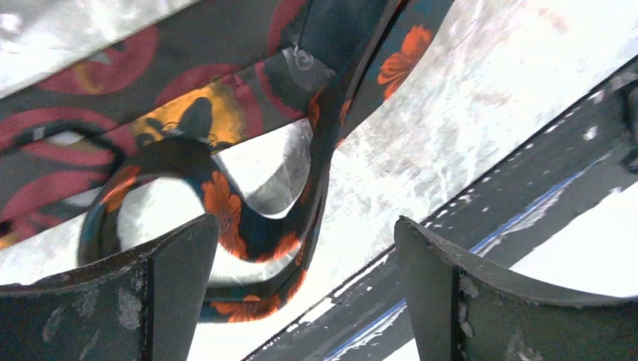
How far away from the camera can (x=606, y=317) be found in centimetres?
4.4

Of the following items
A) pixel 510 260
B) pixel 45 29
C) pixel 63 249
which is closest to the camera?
pixel 45 29

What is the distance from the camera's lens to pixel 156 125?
0.171m

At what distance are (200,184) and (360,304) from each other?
7.51 inches

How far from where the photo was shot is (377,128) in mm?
210

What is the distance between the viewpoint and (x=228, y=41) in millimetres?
161

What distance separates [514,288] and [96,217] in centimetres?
18.8

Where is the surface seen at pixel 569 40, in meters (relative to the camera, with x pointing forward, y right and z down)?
(0.214, 0.167, -0.094)

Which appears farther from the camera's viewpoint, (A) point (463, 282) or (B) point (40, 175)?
(B) point (40, 175)

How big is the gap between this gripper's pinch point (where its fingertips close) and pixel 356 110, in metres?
0.071

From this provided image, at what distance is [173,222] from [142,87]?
86mm

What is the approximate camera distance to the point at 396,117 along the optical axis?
0.209 metres

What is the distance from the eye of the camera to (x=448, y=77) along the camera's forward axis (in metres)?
0.205

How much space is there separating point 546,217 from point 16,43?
38.2cm

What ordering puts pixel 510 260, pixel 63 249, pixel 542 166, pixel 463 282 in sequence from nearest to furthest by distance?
1. pixel 463 282
2. pixel 63 249
3. pixel 542 166
4. pixel 510 260

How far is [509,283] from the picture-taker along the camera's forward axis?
73 millimetres

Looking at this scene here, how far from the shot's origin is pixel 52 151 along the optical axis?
0.518ft

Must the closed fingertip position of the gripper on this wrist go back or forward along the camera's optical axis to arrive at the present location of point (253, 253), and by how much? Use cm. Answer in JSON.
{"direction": "forward", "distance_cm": 3.8}

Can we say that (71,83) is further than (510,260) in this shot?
No

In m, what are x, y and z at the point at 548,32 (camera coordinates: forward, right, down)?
(0.207, 0.149, -0.097)

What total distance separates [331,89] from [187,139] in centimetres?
8.3

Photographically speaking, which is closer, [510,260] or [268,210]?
[268,210]

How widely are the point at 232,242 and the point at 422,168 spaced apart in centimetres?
14.1

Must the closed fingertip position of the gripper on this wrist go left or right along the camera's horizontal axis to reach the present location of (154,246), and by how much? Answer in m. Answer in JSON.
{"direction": "left", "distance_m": 0.045}

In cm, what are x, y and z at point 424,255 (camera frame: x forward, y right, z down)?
(10.6, 3.5, 2.4)

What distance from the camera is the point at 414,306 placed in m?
0.117

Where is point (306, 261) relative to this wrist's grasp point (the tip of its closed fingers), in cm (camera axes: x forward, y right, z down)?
(8.0, -0.2, 3.8)
